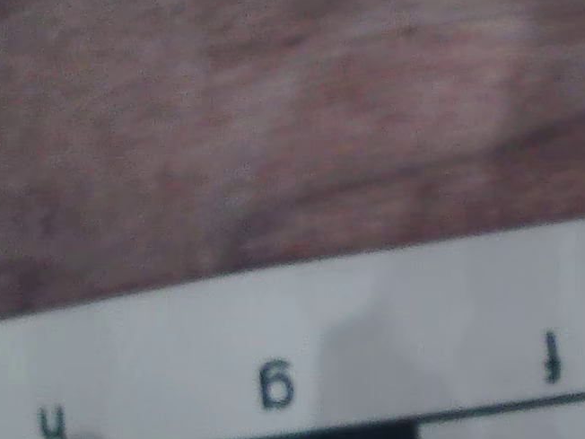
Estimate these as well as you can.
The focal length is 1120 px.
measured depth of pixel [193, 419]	15.5 cm.
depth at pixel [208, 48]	16.9 cm.
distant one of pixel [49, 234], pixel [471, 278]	Pixel [49, 234].
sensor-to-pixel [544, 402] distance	14.0 cm.
